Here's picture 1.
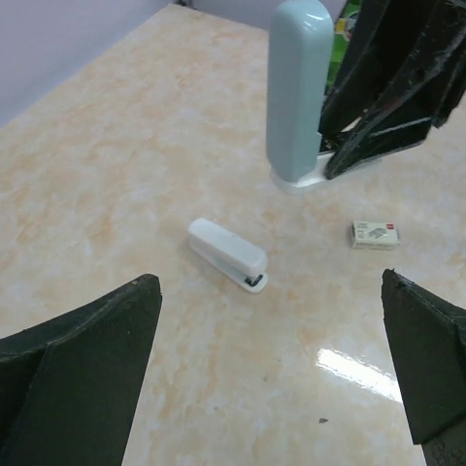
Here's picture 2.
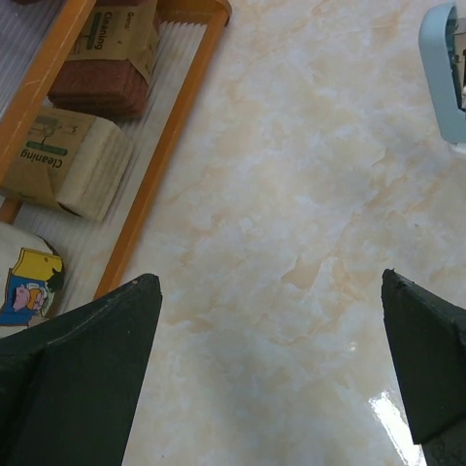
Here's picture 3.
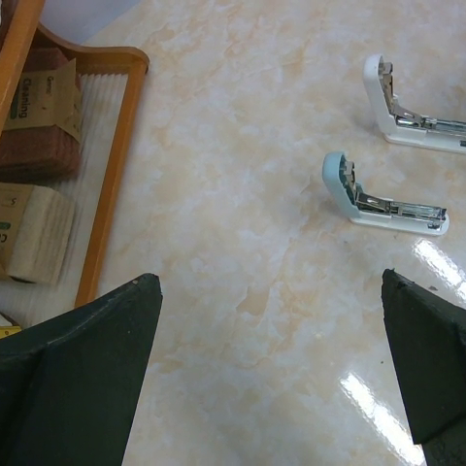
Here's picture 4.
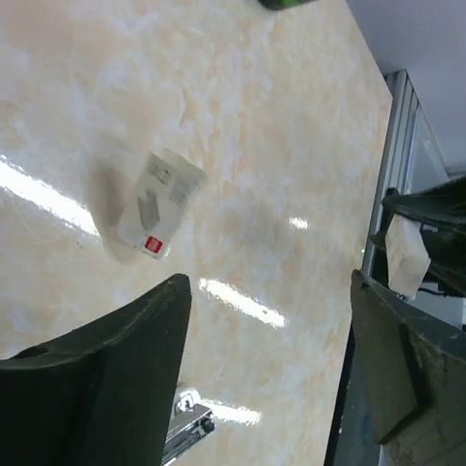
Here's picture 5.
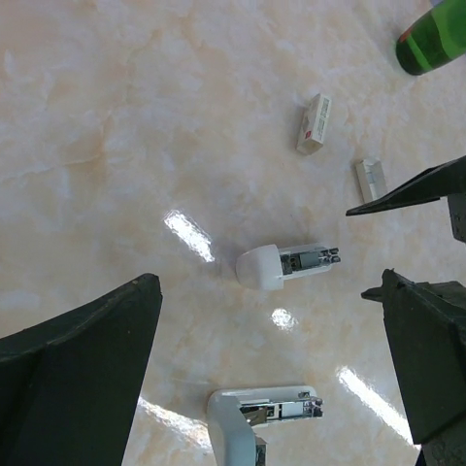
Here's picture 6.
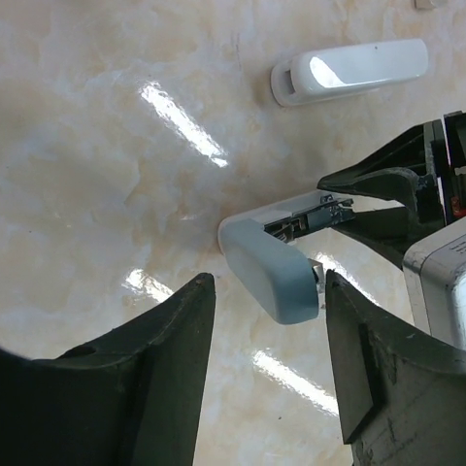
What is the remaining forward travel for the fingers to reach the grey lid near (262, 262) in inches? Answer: 0.5 inches.
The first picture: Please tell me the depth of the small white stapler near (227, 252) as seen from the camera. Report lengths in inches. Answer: 15.6 inches.
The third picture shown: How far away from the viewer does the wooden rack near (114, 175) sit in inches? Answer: 17.7 inches.
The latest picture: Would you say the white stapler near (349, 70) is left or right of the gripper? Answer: Right.
